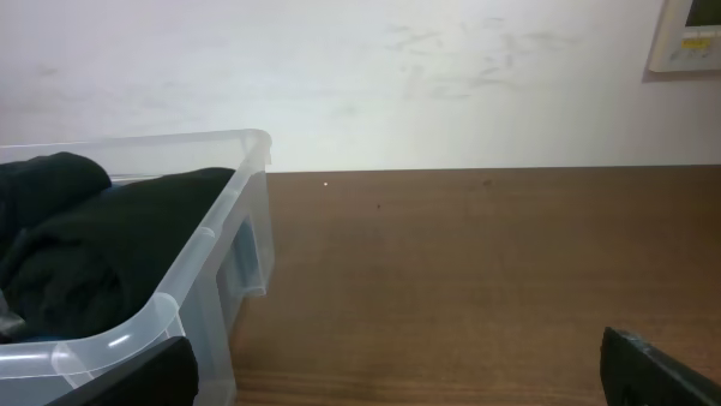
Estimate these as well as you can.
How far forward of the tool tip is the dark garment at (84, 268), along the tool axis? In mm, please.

Approx. 92 mm

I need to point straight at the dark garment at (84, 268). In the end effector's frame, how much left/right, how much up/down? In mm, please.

Left 149 mm, then down 34 mm

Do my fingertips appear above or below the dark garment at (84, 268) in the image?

Below

